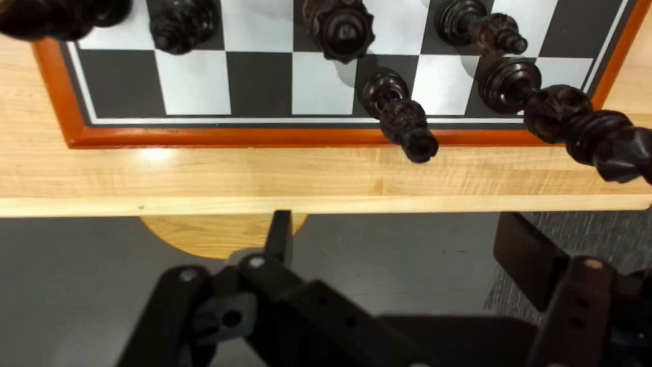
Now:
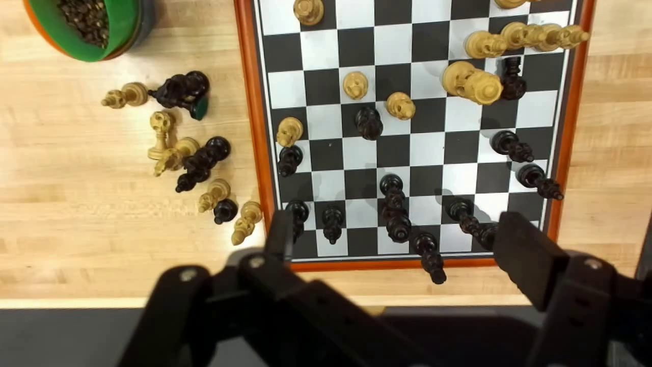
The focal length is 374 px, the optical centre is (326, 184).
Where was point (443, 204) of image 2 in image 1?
[431, 6]
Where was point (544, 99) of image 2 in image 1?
out of view
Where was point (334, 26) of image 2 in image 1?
out of view
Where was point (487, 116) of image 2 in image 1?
out of view
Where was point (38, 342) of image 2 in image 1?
out of view
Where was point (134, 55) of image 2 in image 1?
out of view
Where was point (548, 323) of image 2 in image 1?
on the gripper
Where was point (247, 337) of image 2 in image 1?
on the gripper
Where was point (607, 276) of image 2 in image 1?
on the gripper
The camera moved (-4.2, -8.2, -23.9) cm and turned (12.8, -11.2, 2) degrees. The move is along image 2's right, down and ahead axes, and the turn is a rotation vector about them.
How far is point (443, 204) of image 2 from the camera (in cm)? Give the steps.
Match in image 1: (431, 6)
Lens distortion: small
With the camera's turn undone = (431, 6) rotated by (-12.8, 11.2, -2) degrees = (498, 87)
Shift in y = 87 - 204 = -117 px
Pixels from centre = 87 - 184 = -97 px
Depth = (focal length * move down - pixels from centre * move ahead) / shift = (374 * (-8.2) - (-97) * (-23.9)) / (-117) = (-3066.8 - 2318.3) / (-117) = -5385.1 / (-117) = 46.0 cm
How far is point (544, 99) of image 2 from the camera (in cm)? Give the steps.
Match in image 1: out of view, so can't triangulate
Depth: about 41.2 cm
